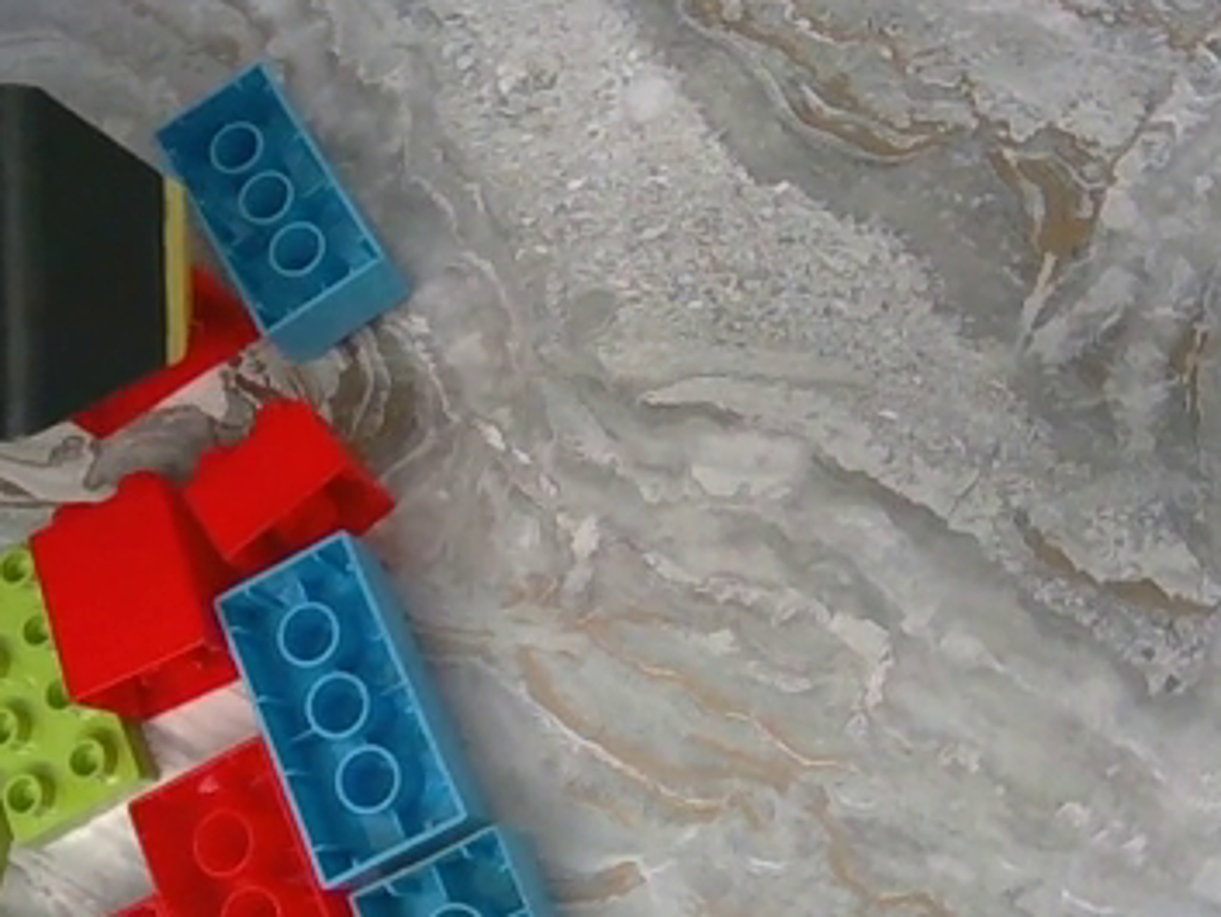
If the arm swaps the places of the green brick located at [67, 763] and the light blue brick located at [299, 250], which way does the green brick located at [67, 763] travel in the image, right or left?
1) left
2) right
2) right
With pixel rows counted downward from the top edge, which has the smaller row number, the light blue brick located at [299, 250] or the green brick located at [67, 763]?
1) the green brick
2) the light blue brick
2) the light blue brick
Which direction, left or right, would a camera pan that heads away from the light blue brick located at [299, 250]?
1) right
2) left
1) right
